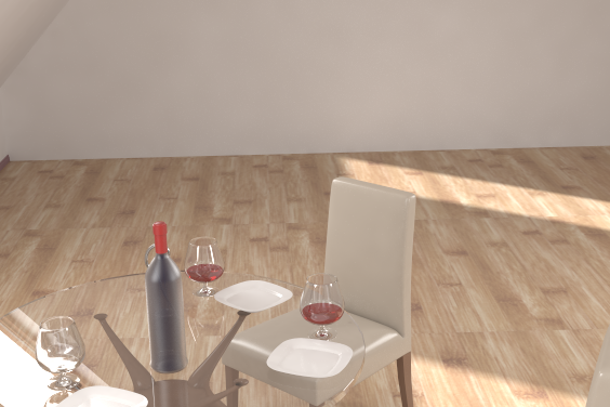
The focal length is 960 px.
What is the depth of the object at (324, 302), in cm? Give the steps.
Edges: (321, 273), (321, 339)
True size ~ 19.9 cm
Size in the image = 339 - 273 = 66 px
Depth = focal length * true size / size in the image = 960 * 19.9 / 66 = 289.5 cm
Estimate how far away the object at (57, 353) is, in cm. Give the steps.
Edges: (60, 315), (60, 391)
True size ~ 20.8 cm
Size in the image = 391 - 315 = 76 px
Depth = focal length * true size / size in the image = 960 * 20.8 / 76 = 262.7 cm
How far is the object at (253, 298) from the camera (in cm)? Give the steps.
Edges: (219, 302), (287, 289)
True size ~ 22.8 cm
Size in the image = sqrt((287 - 219)**2 + (302 - 289)**2) = 69 px
Depth = focal length * true size / size in the image = 960 * 22.8 / 69 = 317.2 cm
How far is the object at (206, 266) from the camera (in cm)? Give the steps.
Edges: (204, 236), (204, 296)
True size ~ 20.2 cm
Size in the image = 296 - 236 = 60 px
Depth = focal length * true size / size in the image = 960 * 20.2 / 60 = 323.2 cm
